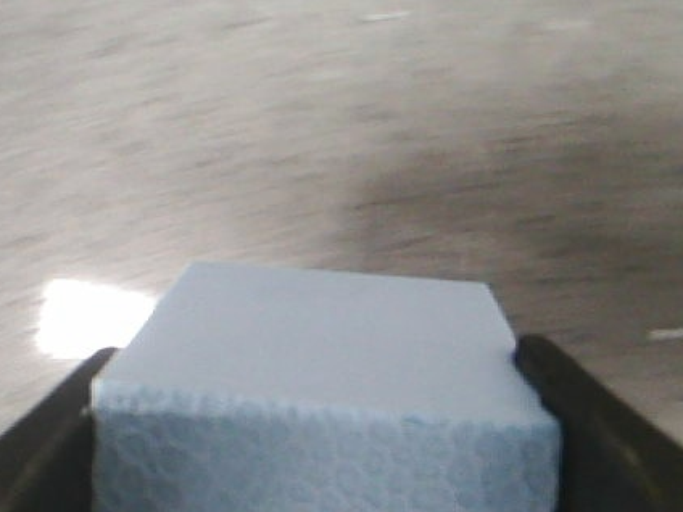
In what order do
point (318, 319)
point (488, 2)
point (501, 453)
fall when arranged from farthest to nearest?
point (488, 2)
point (318, 319)
point (501, 453)

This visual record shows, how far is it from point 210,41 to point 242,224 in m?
0.051

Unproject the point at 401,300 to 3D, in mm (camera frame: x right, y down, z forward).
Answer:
(11, 8, 144)

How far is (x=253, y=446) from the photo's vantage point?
0.104 m

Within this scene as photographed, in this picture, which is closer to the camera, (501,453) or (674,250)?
(501,453)

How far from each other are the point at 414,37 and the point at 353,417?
13.1cm

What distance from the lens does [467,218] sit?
0.210 m

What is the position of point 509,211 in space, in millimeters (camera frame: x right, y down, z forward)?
(44, -12, 208)

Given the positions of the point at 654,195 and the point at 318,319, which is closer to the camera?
the point at 318,319

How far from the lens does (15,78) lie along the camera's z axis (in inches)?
8.59

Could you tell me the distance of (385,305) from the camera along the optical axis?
5.55 inches

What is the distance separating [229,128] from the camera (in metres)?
0.213

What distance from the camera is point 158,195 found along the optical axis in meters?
0.216

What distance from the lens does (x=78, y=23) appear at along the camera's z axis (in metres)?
0.215

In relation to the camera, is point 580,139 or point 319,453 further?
point 580,139

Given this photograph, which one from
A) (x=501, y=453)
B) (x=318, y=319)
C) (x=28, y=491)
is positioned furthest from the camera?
(x=318, y=319)

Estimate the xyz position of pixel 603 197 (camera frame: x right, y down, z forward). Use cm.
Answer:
(6.7, -1.5, 20.5)

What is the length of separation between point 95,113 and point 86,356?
0.068 m

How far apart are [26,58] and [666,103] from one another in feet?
0.564

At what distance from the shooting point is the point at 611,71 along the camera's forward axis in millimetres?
202

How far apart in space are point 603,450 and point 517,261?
0.125 m

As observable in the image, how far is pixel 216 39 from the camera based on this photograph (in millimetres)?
211

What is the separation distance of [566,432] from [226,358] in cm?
4.6
